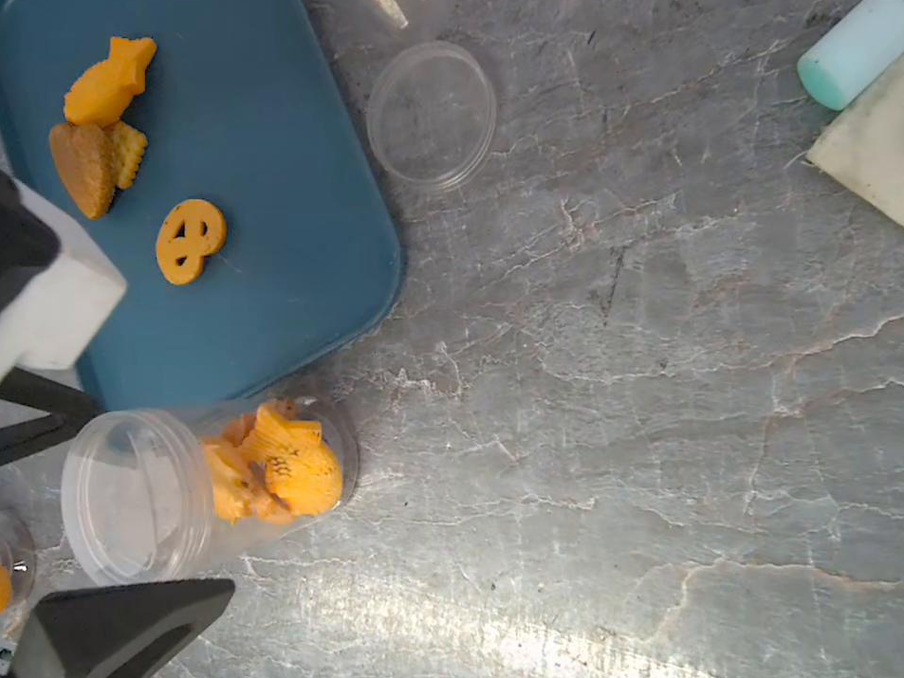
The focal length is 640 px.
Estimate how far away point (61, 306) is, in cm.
14.3
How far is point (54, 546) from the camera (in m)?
0.412
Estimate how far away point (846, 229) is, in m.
0.263
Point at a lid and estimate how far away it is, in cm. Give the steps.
Position in the image: (430, 120)
Edge pixels: (374, 91), (491, 139)
Size in pixels = √((491 - 374)² + (139 - 91)²) = 126 px
Real size ≈ 6.7 cm
Depth = focal length · real size / size in pixels = 640 · 6.7 / 126 = 34.0 cm
